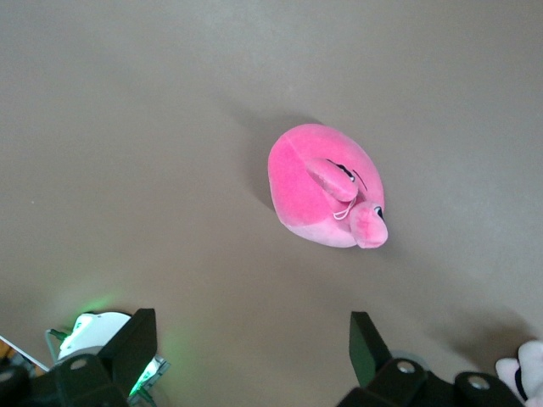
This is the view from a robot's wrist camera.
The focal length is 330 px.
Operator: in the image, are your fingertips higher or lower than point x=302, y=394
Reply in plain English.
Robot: The fingertips are higher in the image.
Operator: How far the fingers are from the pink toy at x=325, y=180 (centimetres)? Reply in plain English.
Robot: Measured from the fingertips, the pink toy at x=325, y=180 is 21.0 centimetres away.
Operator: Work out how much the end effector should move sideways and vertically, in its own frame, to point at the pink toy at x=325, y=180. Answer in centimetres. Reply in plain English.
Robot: The sideways and vertical offset from the gripper's axis to the pink toy at x=325, y=180 is 6.4 centimetres to the right and 7.4 centimetres up.
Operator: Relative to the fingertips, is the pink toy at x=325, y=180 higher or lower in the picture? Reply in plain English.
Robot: In the picture, the pink toy at x=325, y=180 appears higher than the fingertips.
